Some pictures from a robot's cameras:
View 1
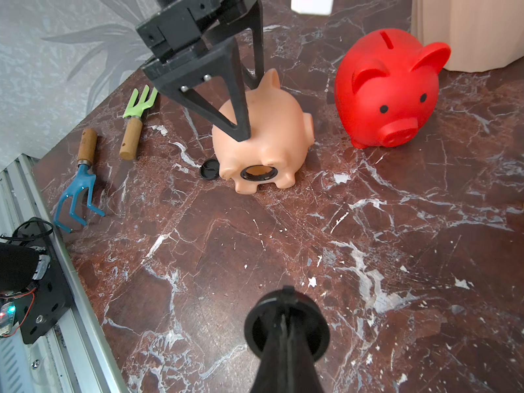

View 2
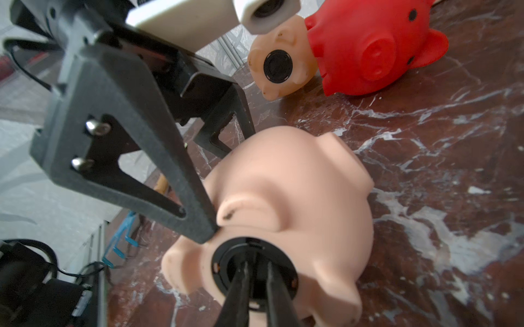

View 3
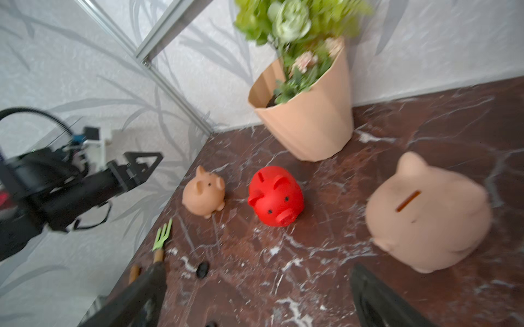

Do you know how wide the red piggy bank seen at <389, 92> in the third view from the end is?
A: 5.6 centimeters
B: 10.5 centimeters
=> B
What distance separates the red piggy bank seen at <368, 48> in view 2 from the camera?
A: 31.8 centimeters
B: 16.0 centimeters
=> B
